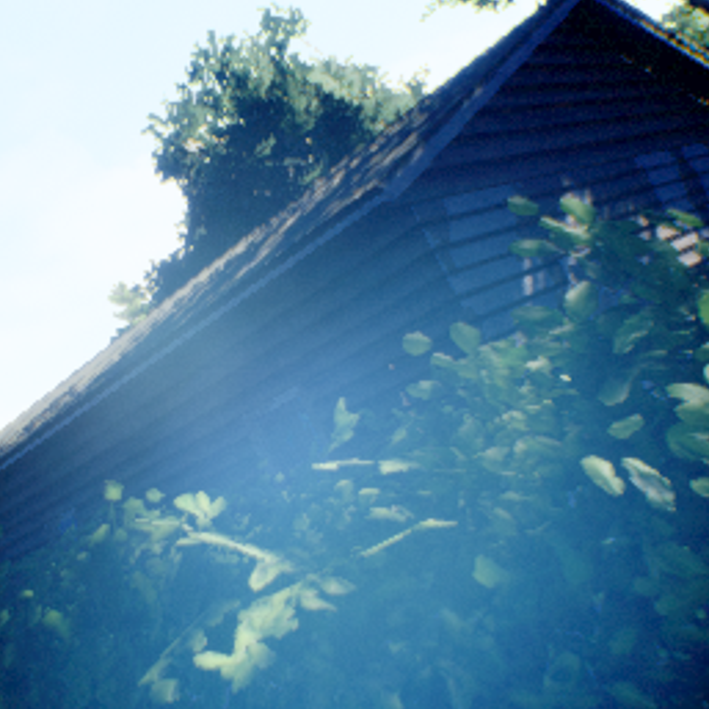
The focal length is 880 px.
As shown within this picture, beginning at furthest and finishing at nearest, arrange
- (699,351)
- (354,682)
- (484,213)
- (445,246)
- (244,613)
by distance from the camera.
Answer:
(484,213), (445,246), (244,613), (354,682), (699,351)

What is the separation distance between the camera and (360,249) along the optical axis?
27.8ft

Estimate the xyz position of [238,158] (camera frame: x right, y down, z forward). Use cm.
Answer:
(-802, -1323, 5989)

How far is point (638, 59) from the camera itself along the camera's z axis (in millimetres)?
13858

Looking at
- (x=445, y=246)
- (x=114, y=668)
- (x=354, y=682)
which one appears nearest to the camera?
(x=354, y=682)

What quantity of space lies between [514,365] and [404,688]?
875 mm

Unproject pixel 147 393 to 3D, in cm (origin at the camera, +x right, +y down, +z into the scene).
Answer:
(-260, 48, 1078)

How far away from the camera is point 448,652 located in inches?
78.3

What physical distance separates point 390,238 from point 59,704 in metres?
5.95

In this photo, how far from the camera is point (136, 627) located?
248 centimetres

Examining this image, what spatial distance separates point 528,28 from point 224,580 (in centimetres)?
885

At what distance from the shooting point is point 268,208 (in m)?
64.6

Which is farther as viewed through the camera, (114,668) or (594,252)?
(114,668)

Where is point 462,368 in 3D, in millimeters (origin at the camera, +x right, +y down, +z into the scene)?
(258, 37, 2288)

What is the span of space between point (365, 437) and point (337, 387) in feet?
1.87

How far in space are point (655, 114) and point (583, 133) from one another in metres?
2.69

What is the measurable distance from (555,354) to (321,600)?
76 centimetres

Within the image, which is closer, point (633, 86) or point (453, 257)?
point (453, 257)

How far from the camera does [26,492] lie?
1305 cm

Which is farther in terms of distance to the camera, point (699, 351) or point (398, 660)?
point (398, 660)

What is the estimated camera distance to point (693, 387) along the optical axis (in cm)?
168

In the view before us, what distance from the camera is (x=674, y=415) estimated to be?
183 cm

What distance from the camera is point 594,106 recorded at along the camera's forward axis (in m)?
12.1
